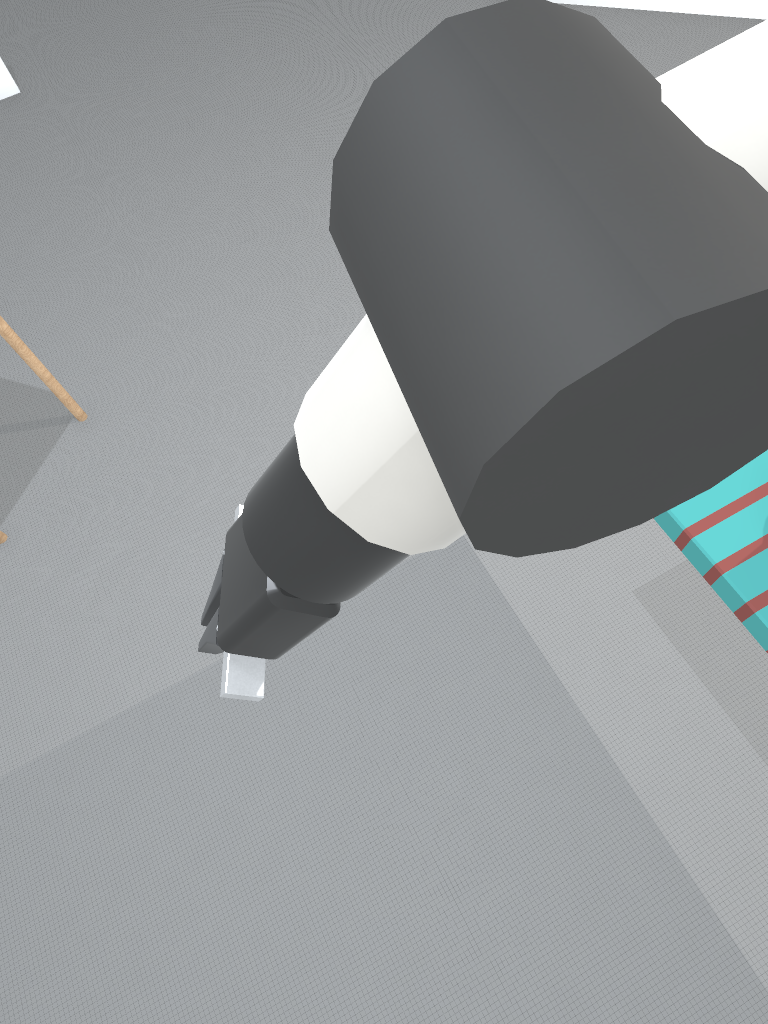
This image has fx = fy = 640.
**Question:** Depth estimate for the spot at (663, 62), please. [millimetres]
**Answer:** Approx. 2197 mm.

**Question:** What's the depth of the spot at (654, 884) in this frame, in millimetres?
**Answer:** Approx. 1133 mm.

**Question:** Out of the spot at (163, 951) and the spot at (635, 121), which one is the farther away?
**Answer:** The spot at (163, 951).

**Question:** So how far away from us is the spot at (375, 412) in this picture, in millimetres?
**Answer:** Approx. 151 mm.

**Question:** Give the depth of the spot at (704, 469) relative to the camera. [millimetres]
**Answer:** Approx. 144 mm.

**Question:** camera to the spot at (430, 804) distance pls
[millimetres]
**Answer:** Approx. 1226 mm.

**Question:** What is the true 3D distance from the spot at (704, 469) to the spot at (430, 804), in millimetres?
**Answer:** Approx. 1223 mm.

